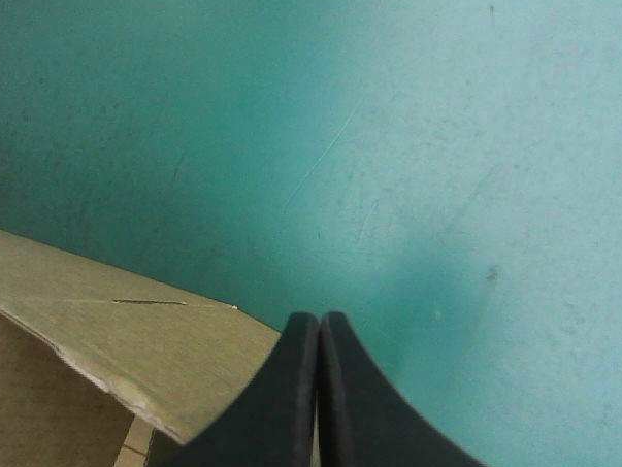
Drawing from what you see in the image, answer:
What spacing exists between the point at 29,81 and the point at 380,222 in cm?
25.0

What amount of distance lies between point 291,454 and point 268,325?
23.1cm

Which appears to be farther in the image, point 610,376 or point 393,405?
point 610,376

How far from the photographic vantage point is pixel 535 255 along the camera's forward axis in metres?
0.265

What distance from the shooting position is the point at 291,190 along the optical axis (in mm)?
295

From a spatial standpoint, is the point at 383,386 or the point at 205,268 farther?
the point at 205,268

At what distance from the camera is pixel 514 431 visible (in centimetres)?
26.4

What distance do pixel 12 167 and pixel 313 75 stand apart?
208mm

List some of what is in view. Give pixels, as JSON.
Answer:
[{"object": "box", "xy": [108, 333]}]

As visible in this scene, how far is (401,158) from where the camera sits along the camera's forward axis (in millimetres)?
281

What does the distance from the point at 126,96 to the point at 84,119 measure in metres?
0.032

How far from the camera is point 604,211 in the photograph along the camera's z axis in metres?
0.258

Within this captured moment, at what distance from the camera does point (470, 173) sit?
27.3 centimetres

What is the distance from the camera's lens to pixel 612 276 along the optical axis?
25.6cm

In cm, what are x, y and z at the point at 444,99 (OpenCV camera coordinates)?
(7.3, -7.3, 27.7)

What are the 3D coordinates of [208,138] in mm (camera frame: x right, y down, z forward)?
(-62, -58, 308)

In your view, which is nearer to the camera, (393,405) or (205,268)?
(393,405)

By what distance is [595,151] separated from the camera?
0.852 feet
